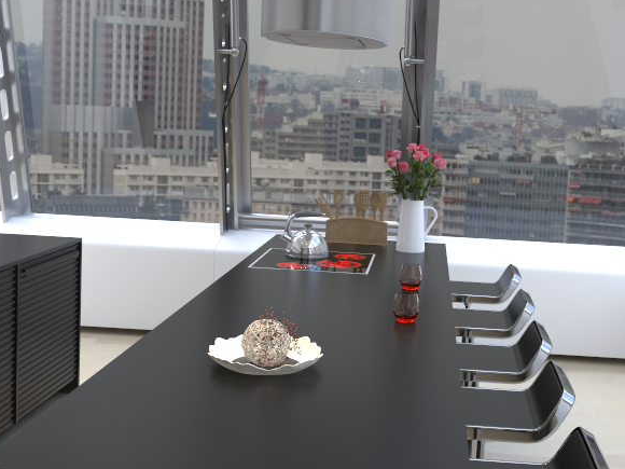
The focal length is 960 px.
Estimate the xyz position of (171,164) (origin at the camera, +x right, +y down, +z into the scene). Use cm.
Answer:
(-99, -50, 690)

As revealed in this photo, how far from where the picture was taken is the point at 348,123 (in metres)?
6.60

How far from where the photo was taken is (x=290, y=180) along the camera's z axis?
6.83 meters

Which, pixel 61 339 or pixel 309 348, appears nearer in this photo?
pixel 309 348

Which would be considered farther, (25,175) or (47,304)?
(25,175)

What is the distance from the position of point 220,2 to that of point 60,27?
3.87 ft

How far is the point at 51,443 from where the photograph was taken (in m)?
2.15

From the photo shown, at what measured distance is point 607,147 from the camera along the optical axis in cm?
641

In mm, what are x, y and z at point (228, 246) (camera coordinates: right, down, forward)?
(-561, 79, 6578)

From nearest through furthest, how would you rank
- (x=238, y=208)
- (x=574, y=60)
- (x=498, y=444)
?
(x=498, y=444) < (x=574, y=60) < (x=238, y=208)

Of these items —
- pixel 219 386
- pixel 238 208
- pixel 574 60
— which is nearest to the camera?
pixel 219 386

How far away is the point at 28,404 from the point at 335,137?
286 centimetres

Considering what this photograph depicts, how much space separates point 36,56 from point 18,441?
5015 mm

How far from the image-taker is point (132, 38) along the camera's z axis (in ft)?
21.6

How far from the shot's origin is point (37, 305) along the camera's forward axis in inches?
187

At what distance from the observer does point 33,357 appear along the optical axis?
475 cm

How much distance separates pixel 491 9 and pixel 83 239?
315cm

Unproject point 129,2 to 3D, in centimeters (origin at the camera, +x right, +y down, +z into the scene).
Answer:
(-121, -155, 648)

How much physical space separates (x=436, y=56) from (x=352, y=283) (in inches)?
103

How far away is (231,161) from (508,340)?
2.29 meters

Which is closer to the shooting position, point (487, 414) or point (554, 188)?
point (487, 414)

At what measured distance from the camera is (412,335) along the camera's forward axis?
325 centimetres

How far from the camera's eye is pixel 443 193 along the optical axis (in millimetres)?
6715
